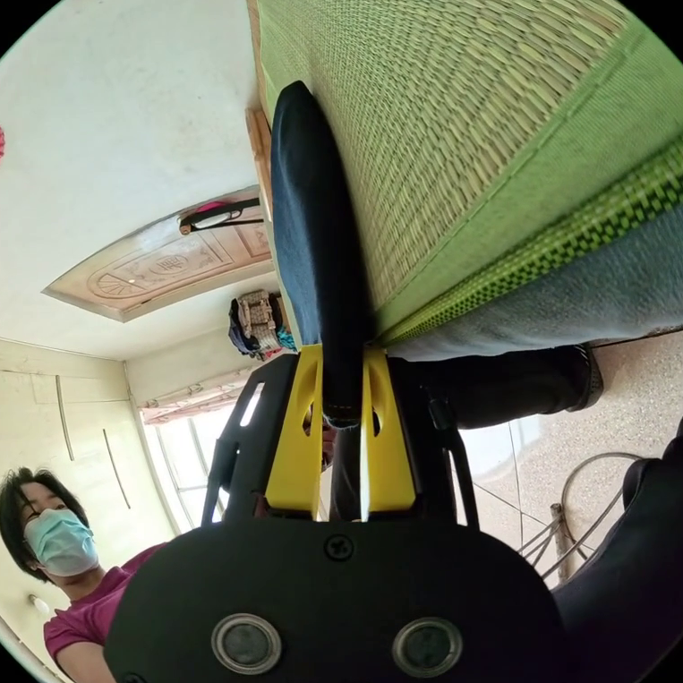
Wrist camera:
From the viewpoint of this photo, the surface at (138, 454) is 129.7 in away.
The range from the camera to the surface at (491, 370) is 16.2 in.
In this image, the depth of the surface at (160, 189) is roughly 42.9 in.
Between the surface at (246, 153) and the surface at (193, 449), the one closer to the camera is the surface at (246, 153).
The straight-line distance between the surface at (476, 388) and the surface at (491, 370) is 1.9 in.
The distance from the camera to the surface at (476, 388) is 16.0 in.
